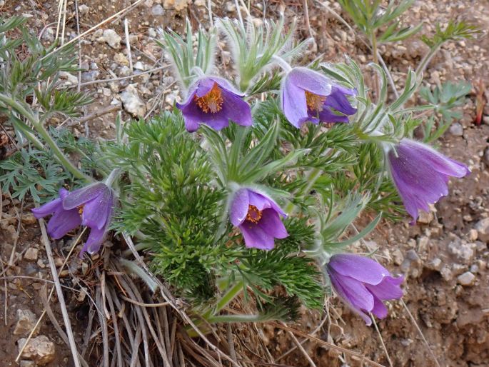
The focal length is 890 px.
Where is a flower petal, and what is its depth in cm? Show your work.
Position in the image: (358, 268)
Endpoints: (330, 260), (389, 275)
Size in the image = √((389 - 330)² + (275 - 260)²) = 61 px
Real size ≈ 3.7 cm
Depth = focal length · real size / size in the image = 890 · 3.7 / 61 = 54.0 cm
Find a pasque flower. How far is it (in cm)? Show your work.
Position in the image: (421, 174)
Endpoints: (396, 145), (440, 196)
Size in the image = √((440 - 396)² + (196 - 145)²) = 67 px
Real size ≈ 4.2 cm
Depth = focal length · real size / size in the image = 890 · 4.2 / 67 = 55.8 cm
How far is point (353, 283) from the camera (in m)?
0.536
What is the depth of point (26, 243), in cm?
61.1
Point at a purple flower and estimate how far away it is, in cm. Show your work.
Position in the image: (81, 213)
Endpoints: (36, 217), (113, 209)
Size in the image = √((113 - 36)² + (217 - 209)²) = 77 px
Real size ≈ 4.9 cm
Depth = focal length · real size / size in the image = 890 · 4.9 / 77 = 56.6 cm
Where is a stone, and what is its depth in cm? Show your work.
Position in the image: (38, 350)
Endpoints: (18, 345), (54, 354)
Size in the image = √((54 - 18)² + (354 - 345)²) = 37 px
Real size ≈ 2.4 cm
Depth = focal length · real size / size in the image = 890 · 2.4 / 37 = 57.7 cm
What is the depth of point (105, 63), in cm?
71.9
